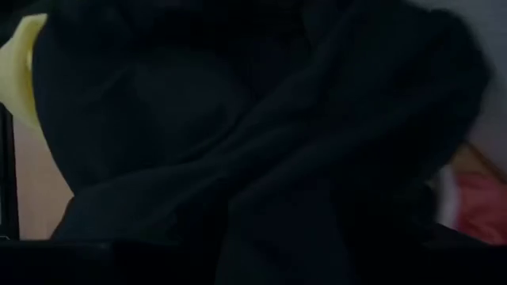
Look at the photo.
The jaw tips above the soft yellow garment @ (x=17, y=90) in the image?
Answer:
no
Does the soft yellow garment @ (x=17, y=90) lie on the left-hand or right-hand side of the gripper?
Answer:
left
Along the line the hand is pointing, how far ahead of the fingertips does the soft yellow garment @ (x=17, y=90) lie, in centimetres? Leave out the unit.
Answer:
11
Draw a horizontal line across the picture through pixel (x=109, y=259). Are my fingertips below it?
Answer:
no
